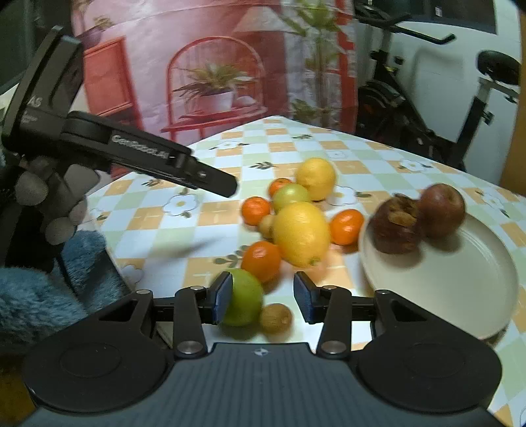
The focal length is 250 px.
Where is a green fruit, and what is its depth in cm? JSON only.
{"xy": [243, 310], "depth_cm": 17.1}
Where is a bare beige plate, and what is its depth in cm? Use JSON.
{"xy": [463, 278], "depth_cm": 18.2}
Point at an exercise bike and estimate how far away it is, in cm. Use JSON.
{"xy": [390, 119], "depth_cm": 102.4}
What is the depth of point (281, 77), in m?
0.938
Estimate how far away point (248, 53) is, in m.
0.832
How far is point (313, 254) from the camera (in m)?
0.208
